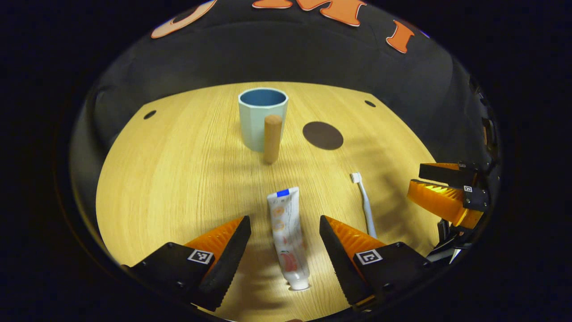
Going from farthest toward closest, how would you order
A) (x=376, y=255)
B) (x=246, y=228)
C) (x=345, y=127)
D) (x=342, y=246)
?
1. (x=345, y=127)
2. (x=246, y=228)
3. (x=342, y=246)
4. (x=376, y=255)

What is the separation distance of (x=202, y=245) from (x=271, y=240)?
3.92 inches

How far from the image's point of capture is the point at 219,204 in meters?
0.177

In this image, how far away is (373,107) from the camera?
0.423 meters

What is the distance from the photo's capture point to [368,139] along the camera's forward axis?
29.9 centimetres

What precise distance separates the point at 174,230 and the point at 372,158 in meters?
0.387

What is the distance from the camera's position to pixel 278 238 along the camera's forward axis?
15.0 centimetres

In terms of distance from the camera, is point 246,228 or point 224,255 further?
point 246,228

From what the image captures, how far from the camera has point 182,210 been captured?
158 mm

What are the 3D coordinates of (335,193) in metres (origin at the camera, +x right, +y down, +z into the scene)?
(0.077, 0.052, 0.209)

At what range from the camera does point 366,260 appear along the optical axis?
57 millimetres

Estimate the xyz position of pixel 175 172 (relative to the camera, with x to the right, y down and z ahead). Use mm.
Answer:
(-186, 17, 189)

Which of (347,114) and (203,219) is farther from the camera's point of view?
(347,114)

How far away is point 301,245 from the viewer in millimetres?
150

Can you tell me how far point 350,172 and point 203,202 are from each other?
24.5cm

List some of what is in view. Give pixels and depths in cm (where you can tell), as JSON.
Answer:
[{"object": "wooden desktop", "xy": [170, 179], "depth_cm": 18.0}, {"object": "wooden handle", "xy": [272, 138]}, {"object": "white toothbrush", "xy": [366, 205], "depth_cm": 19.7}, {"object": "white toothpaste tube", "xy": [288, 235], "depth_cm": 15.3}, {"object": "dark round coaster", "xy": [322, 135], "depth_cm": 27.6}, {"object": "pale blue cup", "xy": [262, 117], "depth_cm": 17.2}]

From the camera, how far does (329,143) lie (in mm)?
266

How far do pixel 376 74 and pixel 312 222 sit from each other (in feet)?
1.997
